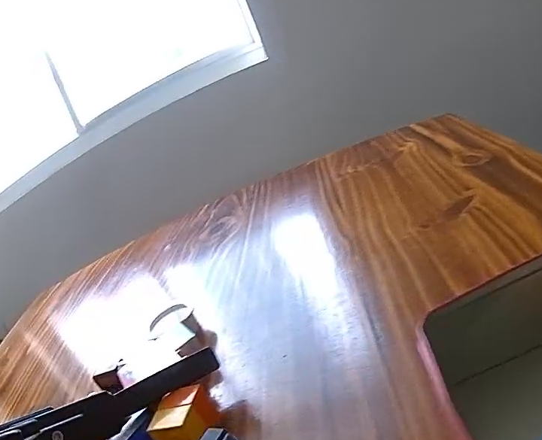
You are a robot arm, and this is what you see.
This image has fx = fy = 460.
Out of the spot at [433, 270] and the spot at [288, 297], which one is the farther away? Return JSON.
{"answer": "spot at [288, 297]"}
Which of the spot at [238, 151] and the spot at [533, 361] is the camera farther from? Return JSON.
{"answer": "spot at [238, 151]"}
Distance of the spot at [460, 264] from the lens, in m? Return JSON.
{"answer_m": 0.35}
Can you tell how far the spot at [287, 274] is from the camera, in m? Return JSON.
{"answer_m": 0.47}
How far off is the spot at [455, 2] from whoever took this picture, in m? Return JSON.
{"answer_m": 1.22}
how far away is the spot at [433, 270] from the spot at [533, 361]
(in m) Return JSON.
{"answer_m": 0.14}
